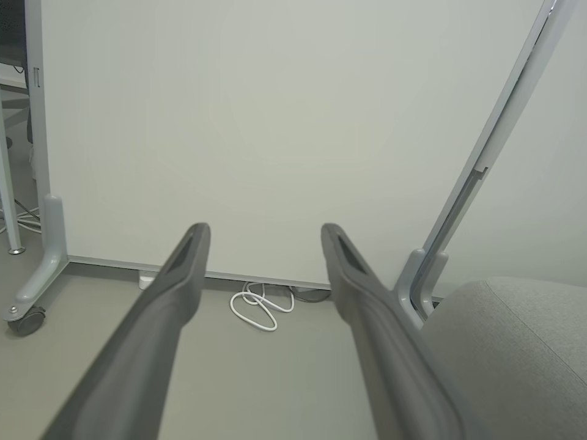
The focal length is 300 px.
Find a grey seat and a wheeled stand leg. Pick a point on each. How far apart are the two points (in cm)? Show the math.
Grey seat: at (549, 347), depth ≈ 42.6 cm
Wheeled stand leg: at (24, 316), depth ≈ 59.4 cm
Gap across the image ≈ 92.6 cm
Depth gap = 59.4 - 42.6 = 16.8 cm
Straight-line distance = √(gap across the image² + depth gap²) = √(92.6² + 16.8²) = 94.1 cm
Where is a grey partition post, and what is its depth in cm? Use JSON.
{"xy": [419, 277], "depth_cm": 90.4}
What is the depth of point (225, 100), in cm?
61.7
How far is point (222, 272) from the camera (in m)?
0.815
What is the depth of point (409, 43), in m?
0.601
